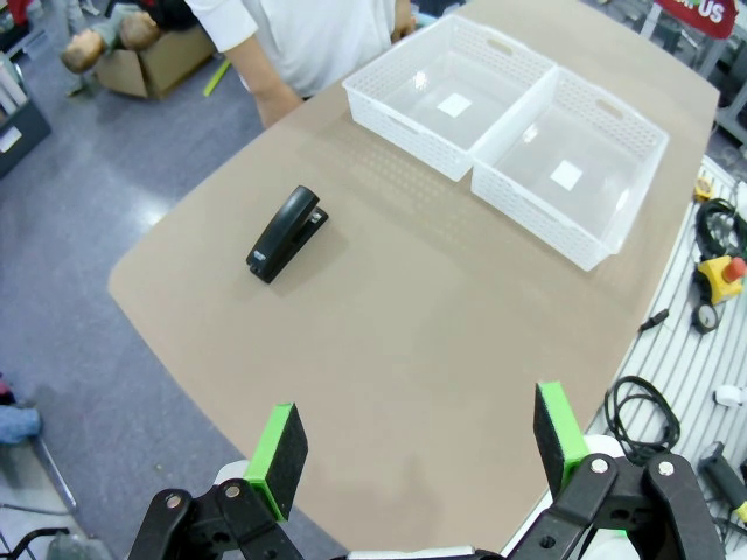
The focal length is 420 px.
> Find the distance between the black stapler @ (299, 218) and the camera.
Around 48.7 centimetres.
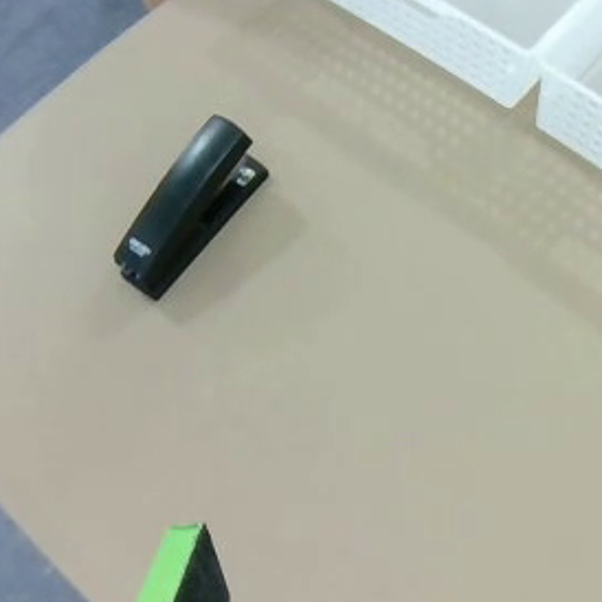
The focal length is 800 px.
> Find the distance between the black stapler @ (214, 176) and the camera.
Around 48.7 centimetres.
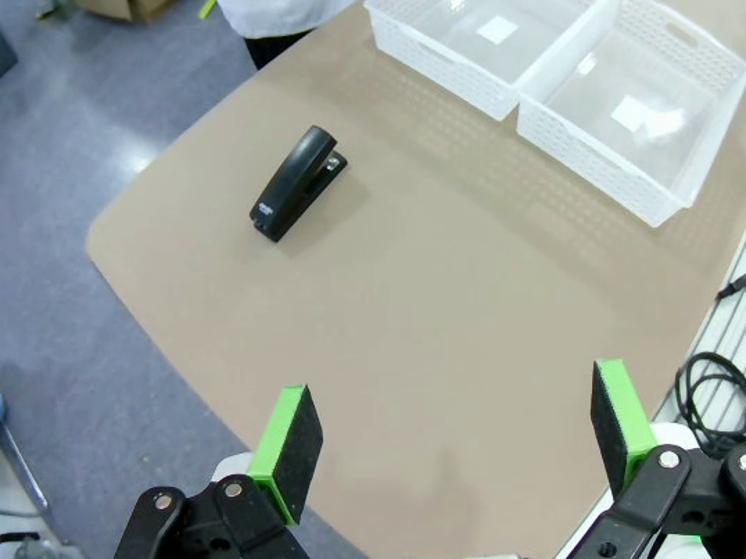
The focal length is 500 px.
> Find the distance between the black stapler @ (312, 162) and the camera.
Around 48.5 centimetres.
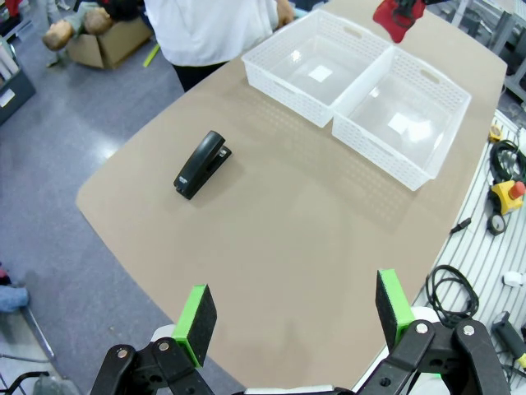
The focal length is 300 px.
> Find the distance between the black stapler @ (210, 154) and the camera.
Around 48.7 centimetres.
